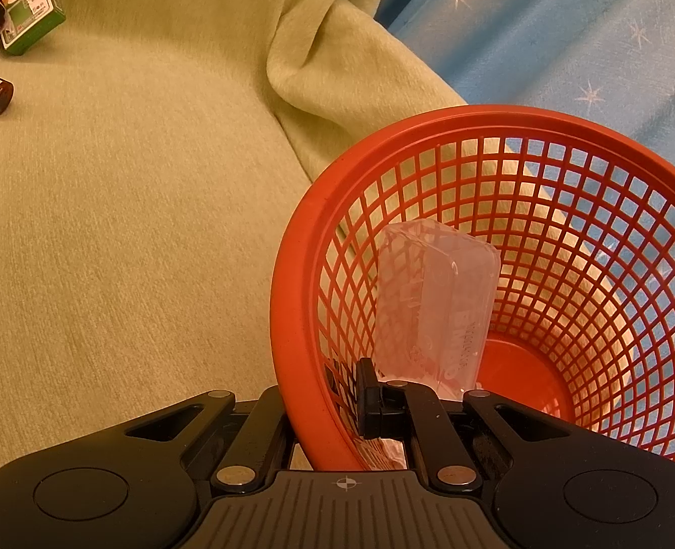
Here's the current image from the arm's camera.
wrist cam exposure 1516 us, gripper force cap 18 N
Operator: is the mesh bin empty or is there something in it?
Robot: Not empty, something's inside
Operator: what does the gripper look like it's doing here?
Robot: It seems to be putting a clear plastic container into the basket or taking it out.
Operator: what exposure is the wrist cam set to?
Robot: 1516 us
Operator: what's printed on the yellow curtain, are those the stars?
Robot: The fabric with the star pattern is blue, not yellow.
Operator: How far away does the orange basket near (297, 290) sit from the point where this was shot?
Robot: The depth is 0.106 meters.
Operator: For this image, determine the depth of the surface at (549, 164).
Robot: Somewhere near 0.203 meters.
